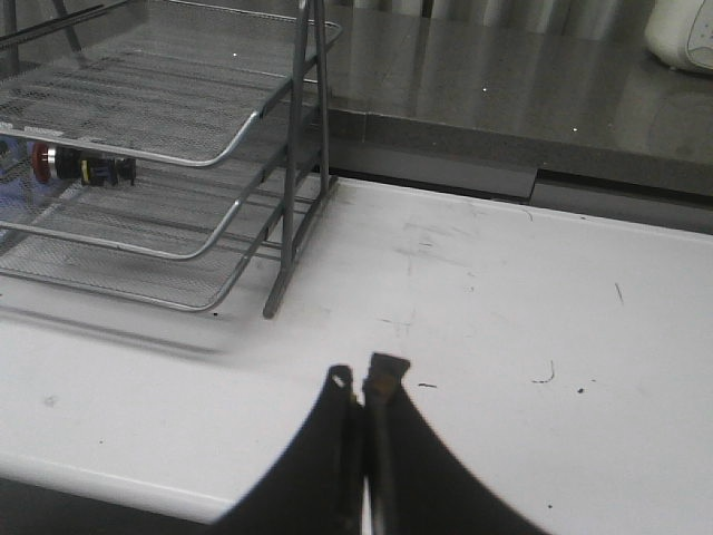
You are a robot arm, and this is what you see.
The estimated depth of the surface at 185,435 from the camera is thirty-nine centimetres.
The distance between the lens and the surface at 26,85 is forty-nine centimetres.
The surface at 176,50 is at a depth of sixty-one centimetres.
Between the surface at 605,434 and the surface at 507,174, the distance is thirty-six centimetres.
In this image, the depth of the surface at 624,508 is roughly thirty-eight centimetres.
